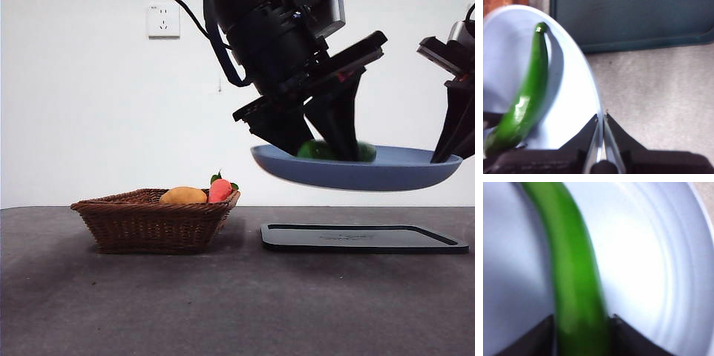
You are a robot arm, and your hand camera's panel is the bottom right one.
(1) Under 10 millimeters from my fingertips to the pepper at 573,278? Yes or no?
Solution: no
